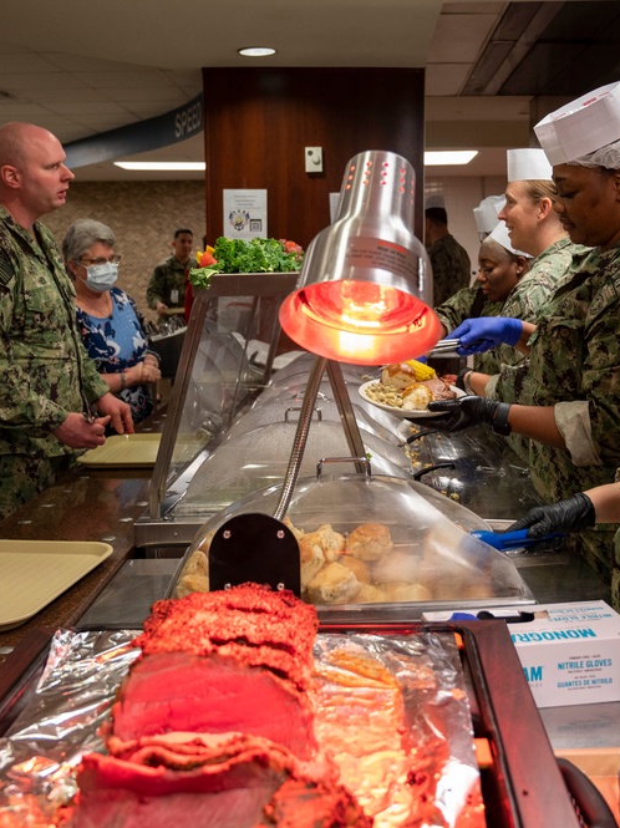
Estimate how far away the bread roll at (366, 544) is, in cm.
160.4
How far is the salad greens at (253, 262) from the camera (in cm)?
267.2
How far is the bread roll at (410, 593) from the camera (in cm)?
154.7
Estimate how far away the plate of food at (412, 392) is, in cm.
327.0
